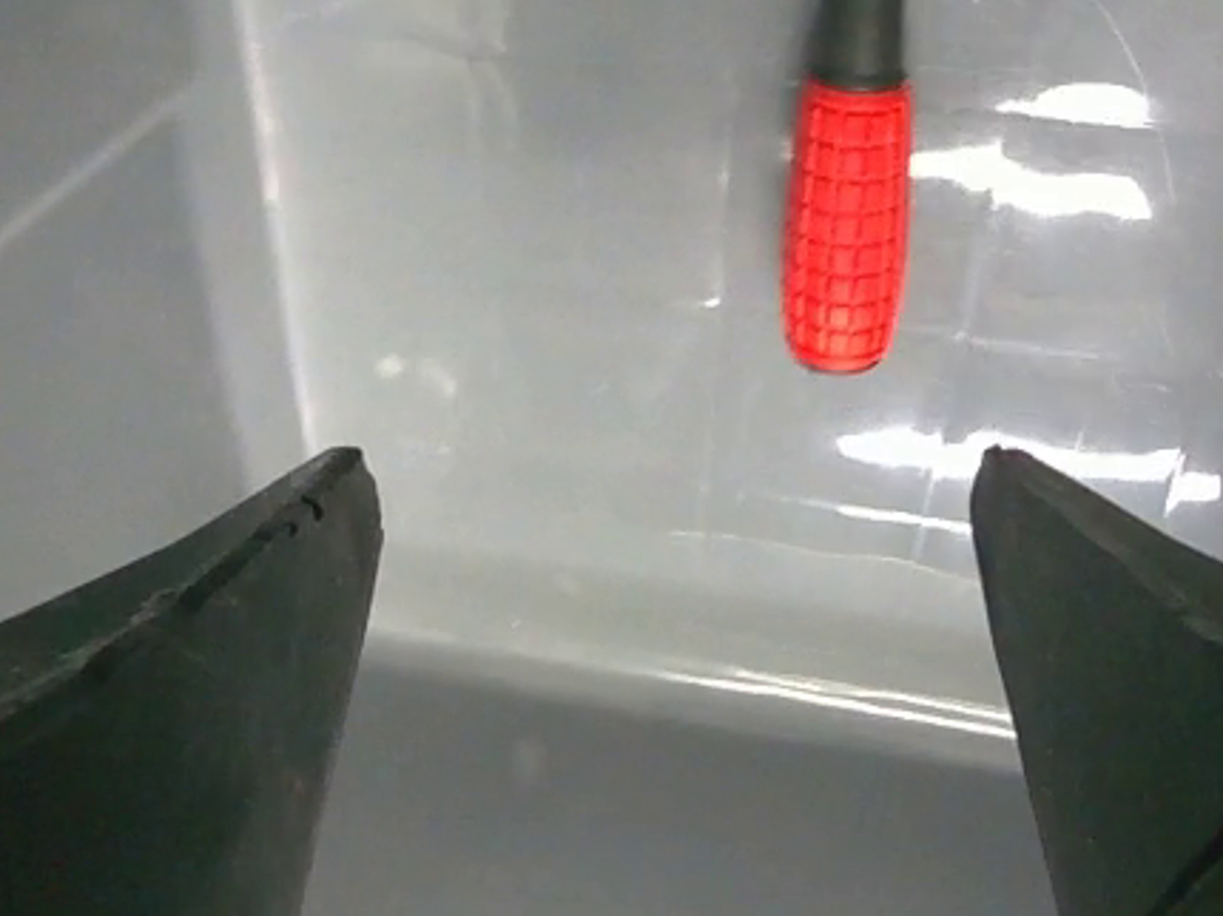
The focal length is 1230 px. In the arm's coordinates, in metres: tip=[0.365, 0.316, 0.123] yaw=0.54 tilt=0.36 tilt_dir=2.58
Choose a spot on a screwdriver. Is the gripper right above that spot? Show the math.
Screwdriver: at (843, 254)
Spot straight below the gripper: (775, 134)
Error right in the image ≈ 0.015 m
Error up in the image ≈ -0.012 m
Image right, in the arm's axes = (cos(yaw), sin(yaw)) = (cos(0.54), sin(0.54)) = (0.858, 0.514)
Image up, in the arm's axes = (-sin(yaw), cos(yaw)) = (-0.514, 0.858)
Move = error right · image right + error up · image up = 0.015 · (0.858, 0.514) + (-0.012) · (-0.514, 0.858) = (0.019, -0.003) m
Target = tip + move = (0.365, 0.316) + (0.019, -0.003) = (0.384, 0.313) m
Length of the move = √(0.019² + (-0.003)²) = 0.019 m
Lined up (within 0.02 m)? 0.019 < 0.02, so yes
